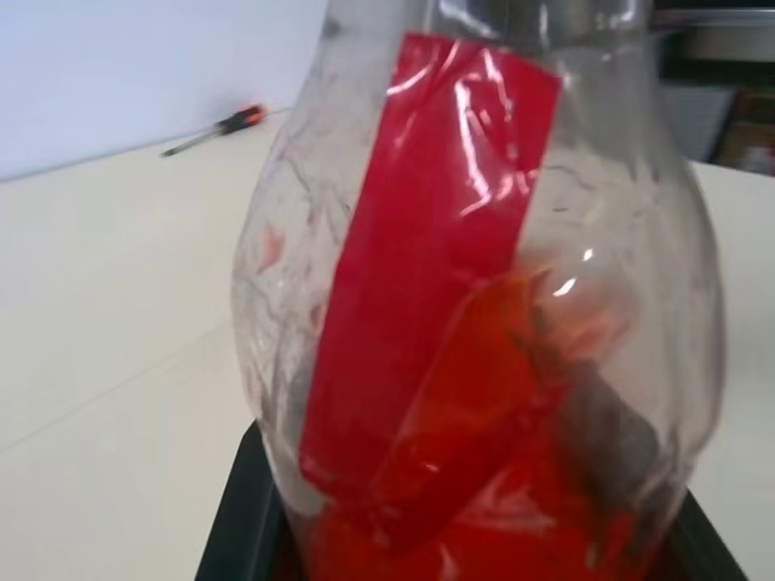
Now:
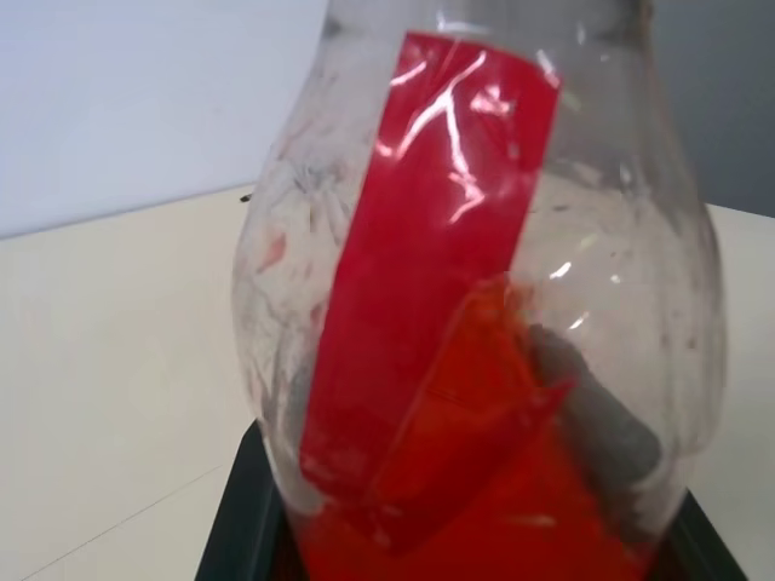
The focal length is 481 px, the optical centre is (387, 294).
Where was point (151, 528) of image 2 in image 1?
[129, 390]
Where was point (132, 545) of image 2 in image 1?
[115, 401]
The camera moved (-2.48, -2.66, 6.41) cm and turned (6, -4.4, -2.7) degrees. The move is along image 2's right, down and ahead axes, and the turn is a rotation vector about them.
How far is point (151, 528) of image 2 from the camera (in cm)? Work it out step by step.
Same point in image 1: (129, 390)
Lens distortion: small
With the camera's turn undone = (129, 390) rotated by (-6, 4.4, 2.7) degrees = (164, 428)
Shift in y = 428 - 528 = -100 px
Pixels from centre = 428 - 294 = 134 px
Depth = (focal length × move down - pixels from centre × move ahead) / shift = (481 × (-2.66) - 134 × 6.41) / (-100) = (-1279.46 - 858.94) / (-100) = -2138.4 / (-100) = 21.4 cm
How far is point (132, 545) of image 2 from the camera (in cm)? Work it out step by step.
Same point in image 1: (115, 401)
Lens distortion: small
With the camera's turn undone = (115, 401) rotated by (-6, 4.4, 2.7) degrees = (149, 438)
Shift in y = 438 - 545 = -107 px
Pixels from centre = 438 - 294 = 144 px
Depth = (focal length × move down - pixels from centre × move ahead) / shift = (481 × (-2.66) - 144 × 6.41) / (-107) = (-1279.46 - 923.04) / (-107) = -2202.5 / (-107) = 20.6 cm
